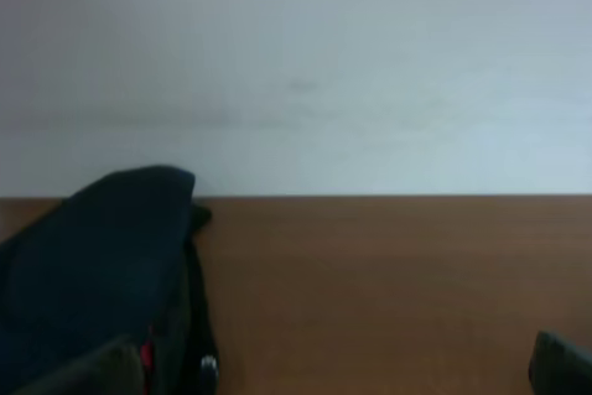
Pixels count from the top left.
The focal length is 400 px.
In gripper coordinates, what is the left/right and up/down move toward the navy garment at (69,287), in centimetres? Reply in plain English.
Aligning the claw with the navy garment at (69,287) in the tool frame takes 26.1 cm to the left and 16.3 cm down.
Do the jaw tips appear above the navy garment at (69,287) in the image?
No.
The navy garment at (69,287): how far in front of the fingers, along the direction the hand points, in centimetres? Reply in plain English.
Only counting the approach direction, the navy garment is forward of the fingertip plane by 24.3 cm.
